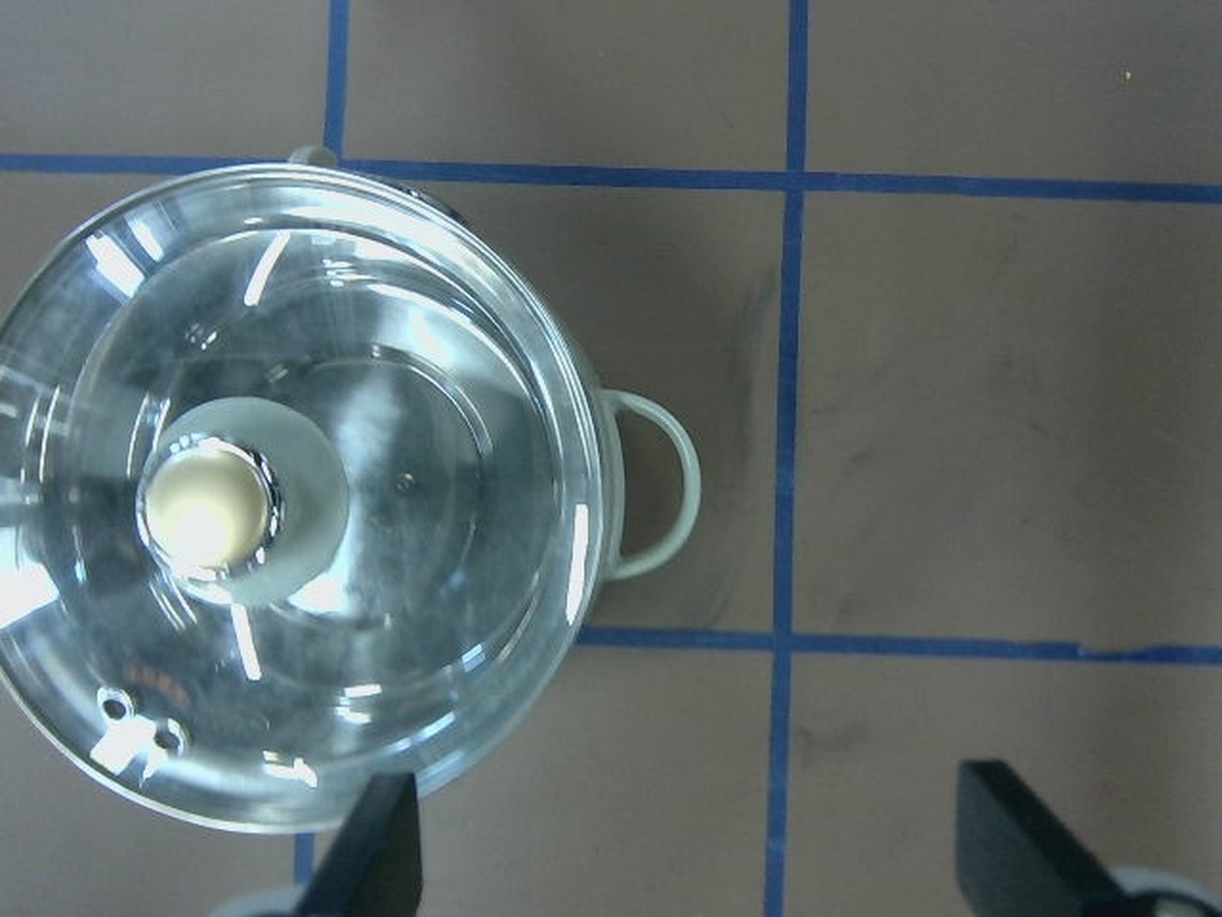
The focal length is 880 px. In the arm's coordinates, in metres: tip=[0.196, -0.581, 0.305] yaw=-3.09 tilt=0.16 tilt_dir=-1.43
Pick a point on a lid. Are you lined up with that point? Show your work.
Lid: at (302, 472)
Spot straight below the gripper: (649, 606)
Offset right in the picture ≈ -0.112 m
Offset up in the picture ≈ 0.063 m
Picture right, in the arm's axes = (cos(yaw), sin(yaw)) = (cos(-3.09), sin(-3.09)) = (-0.999, -0.052)
Picture up, in the arm's axes = (-sin(yaw), cos(yaw)) = (0.052, -0.999)
Move = offset right × picture right + offset up × picture up = -0.112 × (-0.999, -0.052) + 0.063 × (0.052, -0.999) = (0.115, -0.057) m
Goal = tip + move = (0.196, -0.581) + (0.115, -0.057) = (0.311, -0.638) m
Distance to move = √(0.115² + (-0.057)²) = 0.128 m
Lined up (within 0.02 m)? 0.128 ≥ 0.02, so no
